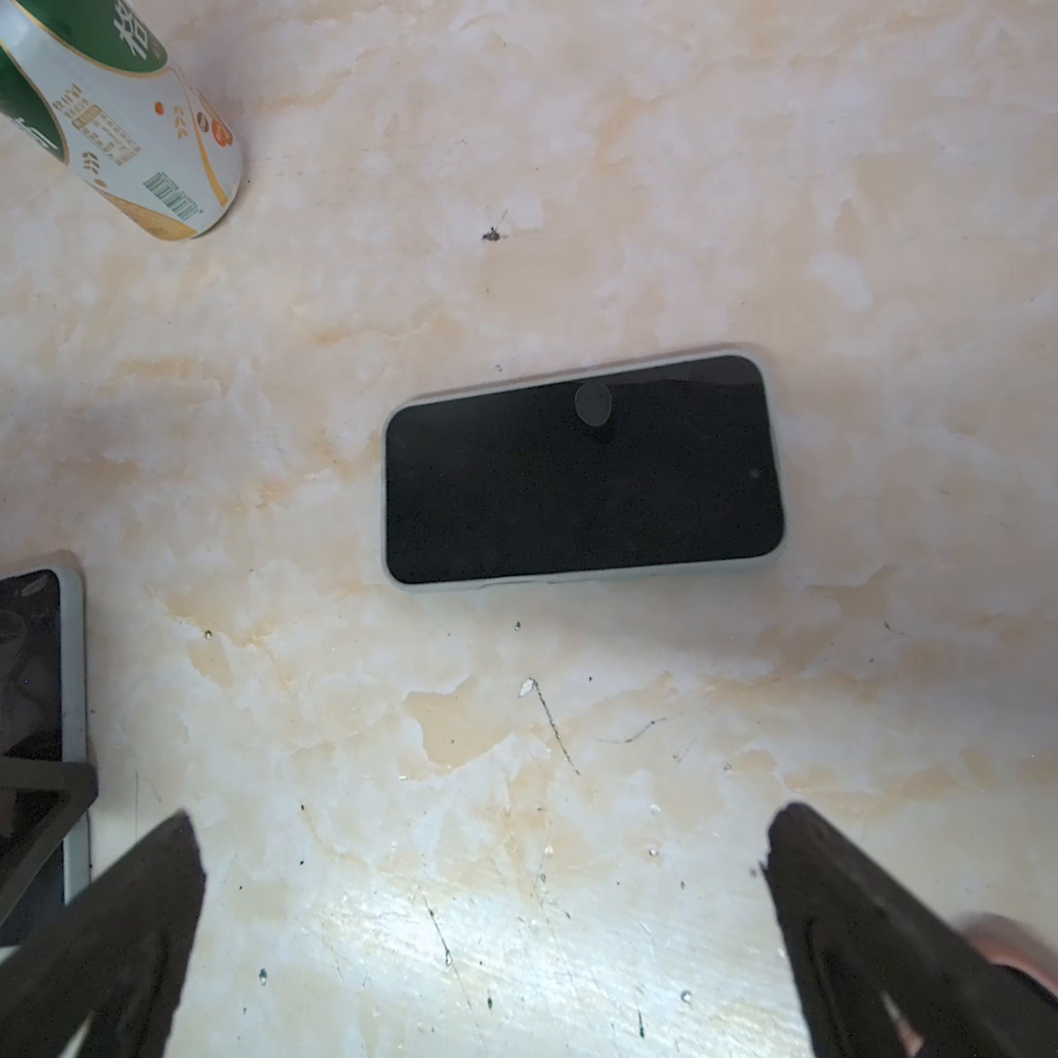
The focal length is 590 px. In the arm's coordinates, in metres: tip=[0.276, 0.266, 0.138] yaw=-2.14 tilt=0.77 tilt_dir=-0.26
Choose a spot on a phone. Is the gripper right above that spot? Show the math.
Phone: pixel (576, 475)
Where the gripper would land: (590, 758)
Gap right in the picture: about 0.000 m
Gap up in the picture: about 0.094 m
Picture right, in the arm's axes = (cos(yaw), sin(yaw)) = (cos(-2.14), sin(-2.14)) = (-0.539, -0.842)
Picture up, in the arm's axes = (-sin(yaw), cos(yaw)) = (0.842, -0.539)
Move = gap right * picture right + gap up * picture up = 0.000 * (-0.539, -0.842) + 0.094 * (0.842, -0.539) = (0.079, -0.051) m
Target = tip + move = (0.276, 0.266) + (0.079, -0.051) = (0.355, 0.215) m
Distance to move = sqrt(0.079^2 + (-0.051)^2) = 0.094 m
Lined up (within 0.02 m)? 0.094 >= 0.02, so no
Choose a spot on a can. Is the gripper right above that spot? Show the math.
Can: pixel (70, 63)
Where the gripper would land: (590, 758)
Gap right in the picture: about -0.170 m
Gap up in the picture: about 0.230 m
Picture right, in the arm's axes = (cos(yaw), sin(yaw)) = (cos(-2.14), sin(-2.14)) = (-0.539, -0.842)
Picture up, in the arm's axes = (-sin(yaw), cos(yaw)) = (0.842, -0.539)
Move = gap right * picture right + gap up * picture up = -0.170 * (-0.539, -0.842) + 0.230 * (0.842, -0.539) = (0.285, 0.019) m
Target = tip + move = (0.276, 0.266) + (0.285, 0.019) = (0.561, 0.285) m
Distance to move = sqrt(0.285^2 + 0.019^2) = 0.286 m
Lined up (within 0.02 m)? 0.286 >= 0.02, so no
